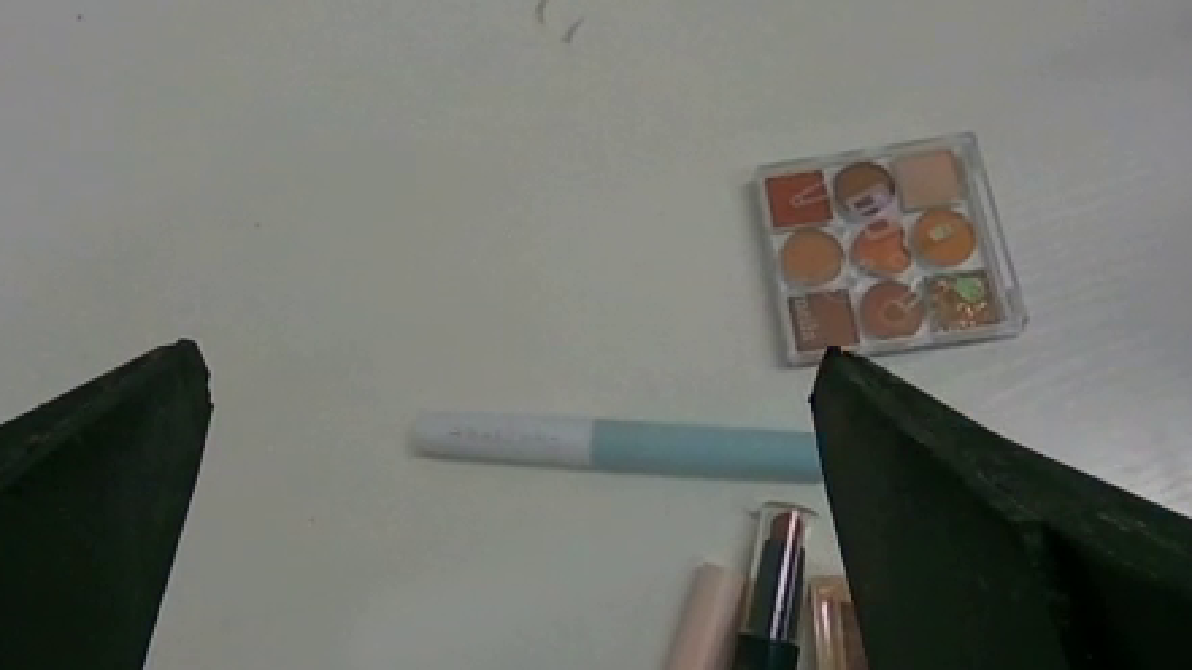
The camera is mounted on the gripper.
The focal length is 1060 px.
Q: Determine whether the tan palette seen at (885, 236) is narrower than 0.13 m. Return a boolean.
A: True
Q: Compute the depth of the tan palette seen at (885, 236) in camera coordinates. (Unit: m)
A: Around 0.329 m.
